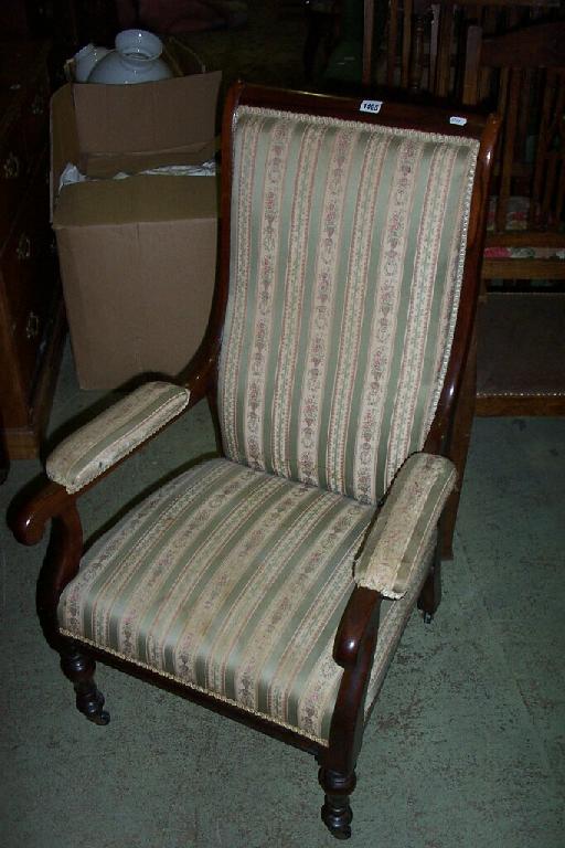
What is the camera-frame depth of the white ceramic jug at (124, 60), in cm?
274.8
